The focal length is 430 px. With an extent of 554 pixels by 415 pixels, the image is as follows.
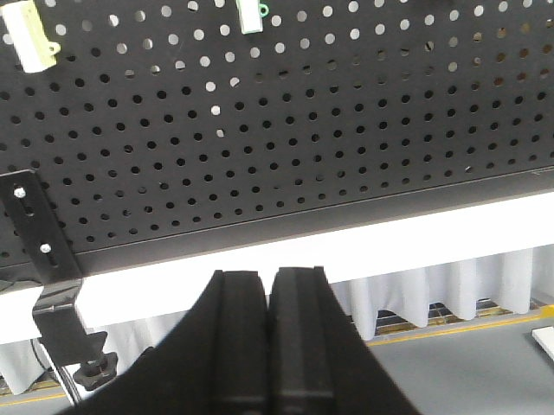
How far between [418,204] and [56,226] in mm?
266

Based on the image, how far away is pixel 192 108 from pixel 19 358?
133.1 cm

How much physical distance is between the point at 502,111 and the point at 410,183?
7.8cm

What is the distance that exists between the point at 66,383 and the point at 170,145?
0.565 meters

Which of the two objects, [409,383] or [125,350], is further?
[125,350]

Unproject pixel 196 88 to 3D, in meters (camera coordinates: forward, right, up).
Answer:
(0.273, -0.046, 0.063)

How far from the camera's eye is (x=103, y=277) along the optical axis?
326 millimetres

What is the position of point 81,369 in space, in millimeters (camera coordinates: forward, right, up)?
(342, -149, -146)

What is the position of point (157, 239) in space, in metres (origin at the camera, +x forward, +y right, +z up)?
(0.320, -0.083, -0.039)

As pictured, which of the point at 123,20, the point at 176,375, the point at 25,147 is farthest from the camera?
the point at 25,147

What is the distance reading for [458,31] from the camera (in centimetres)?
27.3

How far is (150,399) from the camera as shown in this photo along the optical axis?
0.061 meters

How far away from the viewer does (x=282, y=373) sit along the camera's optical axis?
0.238 feet

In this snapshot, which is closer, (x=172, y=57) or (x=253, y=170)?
(x=172, y=57)

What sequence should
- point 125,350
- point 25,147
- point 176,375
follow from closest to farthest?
1. point 176,375
2. point 25,147
3. point 125,350

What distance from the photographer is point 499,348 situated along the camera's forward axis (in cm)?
121.3

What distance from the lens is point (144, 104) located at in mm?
274

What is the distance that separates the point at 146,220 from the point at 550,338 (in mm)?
1303

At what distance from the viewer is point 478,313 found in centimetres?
133.9

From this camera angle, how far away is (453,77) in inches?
11.20

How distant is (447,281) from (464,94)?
1.127 m

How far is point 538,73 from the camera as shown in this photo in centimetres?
28.9
